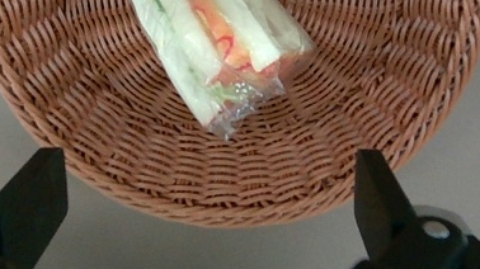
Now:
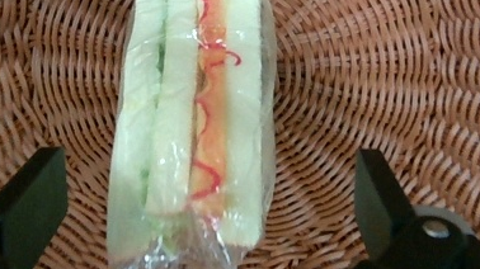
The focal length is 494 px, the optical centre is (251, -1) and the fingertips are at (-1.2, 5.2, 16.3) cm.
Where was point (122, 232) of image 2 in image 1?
[197, 105]
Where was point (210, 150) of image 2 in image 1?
[216, 27]
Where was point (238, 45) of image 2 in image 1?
out of view
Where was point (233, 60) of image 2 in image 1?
out of view
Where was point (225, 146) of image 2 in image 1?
[222, 17]
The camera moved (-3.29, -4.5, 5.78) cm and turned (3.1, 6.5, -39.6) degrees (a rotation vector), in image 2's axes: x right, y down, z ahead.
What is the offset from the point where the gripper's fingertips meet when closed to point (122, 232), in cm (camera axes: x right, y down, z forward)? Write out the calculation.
Match in image 1: (197, 105)
Lens distortion: small
Without the rotation = (197, 105) rotated by (-3.1, -6.5, 39.6) degrees = (76, 54)
Parallax in y = 54 - 232 = -178 px
Pixels from centre = 54 - (-1) = 55 px
Depth = (focal length * move down - pixels from centre * move ahead) / parallax = (494 * (-4.5) - 55 * 5.78) / (-178) = (-2223 - 317.9) / (-178) = -2540.9 / (-178) = 14.3 cm
Right of the camera = (x - centre x) * depth / focal length = (122 - 251) * 14.3 / 494 = -3.7 cm
Down from the camera = (y - centre y) * depth / focal length = (232 - (-1)) * 14.3 / 494 = 6.7 cm
From the fingertips = (right, down, depth) - fingertips = (-3.7, 6.7, 14.3) - (-1.2, 5.2, 16.3) = (-2.5, 1.5, -2.0) cm
Between the fingers? maybe
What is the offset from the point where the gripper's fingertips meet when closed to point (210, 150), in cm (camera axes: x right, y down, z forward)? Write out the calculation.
Match in image 1: (216, 27)
Lens distortion: small
Without the rotation = (216, 27) rotated by (-3.1, -6.5, 39.6) degrees = (144, 4)
Parallax in y = 4 - 150 = -146 px
Pixels from centre = 4 - (-1) = 5 px
Depth = (focal length * move down - pixels from centre * move ahead) / parallax = (494 * (-4.5) - 5 * 5.78) / (-146) = (-2223 - 28.9) / (-146) = -2251.9 / (-146) = 15.4 cm
Right of the camera = (x - centre x) * depth / focal length = (210 - 251) * 15.4 / 494 = -1.3 cm
Down from the camera = (y - centre y) * depth / focal length = (150 - (-1)) * 15.4 / 494 = 4.7 cm
From the fingertips = (right, down, depth) - fingertips = (-1.3, 4.7, 15.4) - (-1.2, 5.2, 16.3) = (-0.1, -0.5, -0.9) cm
Between the fingers? yes
